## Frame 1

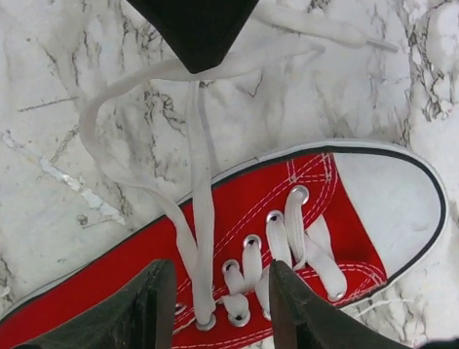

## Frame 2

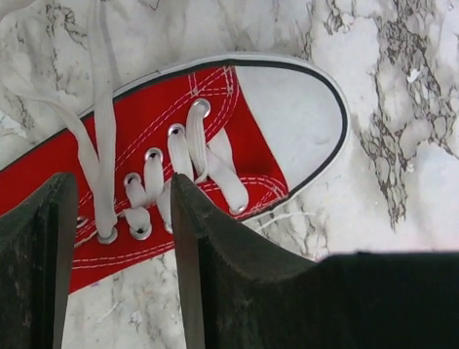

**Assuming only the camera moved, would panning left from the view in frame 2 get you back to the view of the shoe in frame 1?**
Yes

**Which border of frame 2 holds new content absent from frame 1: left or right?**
Right

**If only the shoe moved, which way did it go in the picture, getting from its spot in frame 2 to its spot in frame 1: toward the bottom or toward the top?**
Toward the bottom

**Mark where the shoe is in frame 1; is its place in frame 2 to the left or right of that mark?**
Left

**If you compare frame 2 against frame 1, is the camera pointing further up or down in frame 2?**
Down

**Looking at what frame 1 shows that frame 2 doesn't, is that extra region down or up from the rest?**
Up

